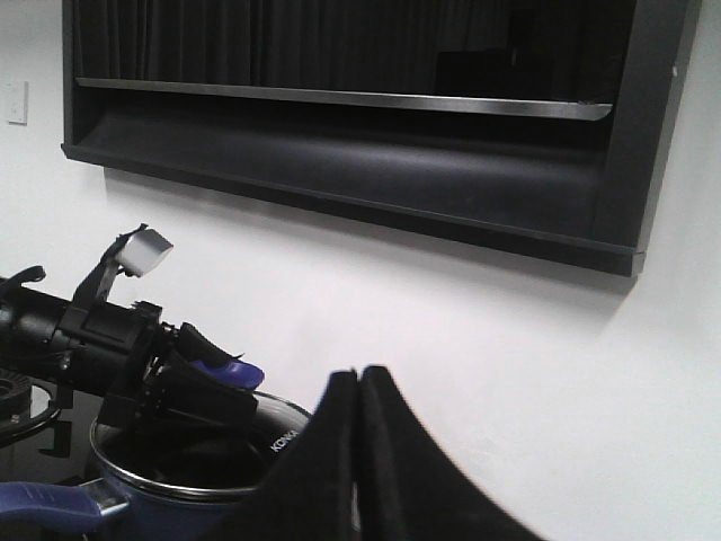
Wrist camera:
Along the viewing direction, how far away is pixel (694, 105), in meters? About 0.449 m.
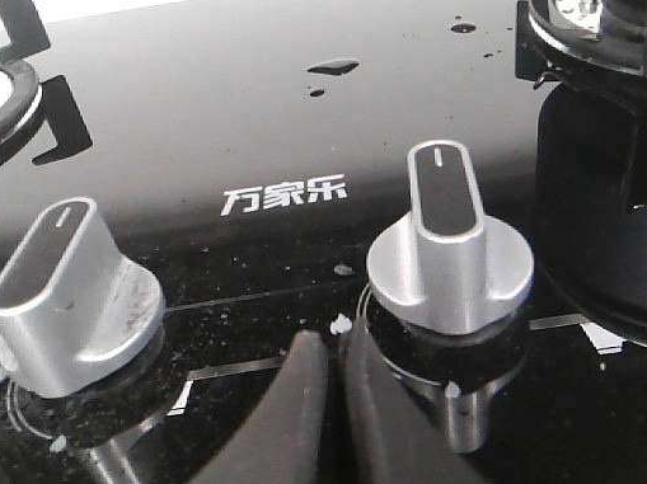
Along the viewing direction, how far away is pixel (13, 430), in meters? About 0.167 m.
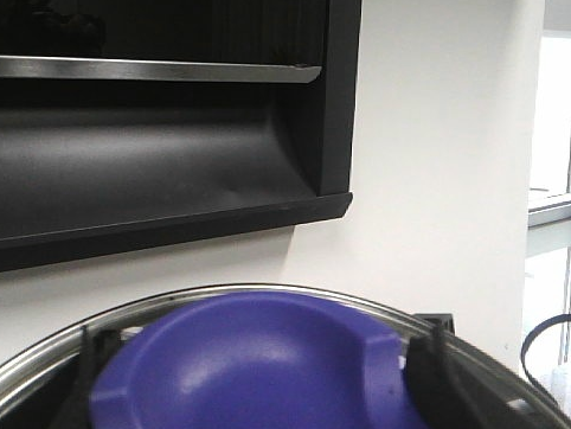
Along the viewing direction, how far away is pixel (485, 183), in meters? About 0.723 m.
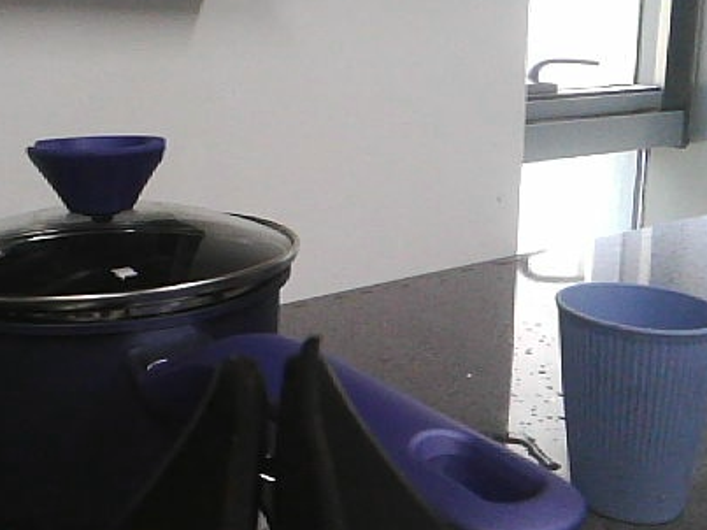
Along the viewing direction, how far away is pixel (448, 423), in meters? About 0.182 m.
